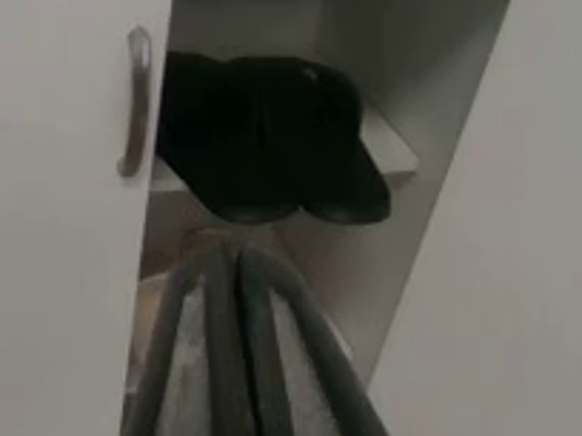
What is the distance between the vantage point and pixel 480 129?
2.261ft

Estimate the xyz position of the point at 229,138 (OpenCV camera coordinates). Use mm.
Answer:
(-50, -60, 716)

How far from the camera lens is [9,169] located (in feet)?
1.73

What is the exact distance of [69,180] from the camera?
21.68 inches

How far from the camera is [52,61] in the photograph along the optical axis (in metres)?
0.50

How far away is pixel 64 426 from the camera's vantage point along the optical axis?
68.0 cm

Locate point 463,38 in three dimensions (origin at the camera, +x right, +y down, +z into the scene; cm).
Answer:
(11.9, -12.7, 70.9)

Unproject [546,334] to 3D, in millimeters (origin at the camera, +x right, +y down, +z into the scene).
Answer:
(188, 90, 732)

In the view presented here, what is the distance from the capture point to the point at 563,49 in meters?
0.64

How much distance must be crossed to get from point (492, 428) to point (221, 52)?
0.41 metres

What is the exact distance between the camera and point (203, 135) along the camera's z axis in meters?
0.71

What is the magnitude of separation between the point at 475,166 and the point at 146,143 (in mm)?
259

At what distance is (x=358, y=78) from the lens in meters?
0.86

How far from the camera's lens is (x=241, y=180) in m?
0.68
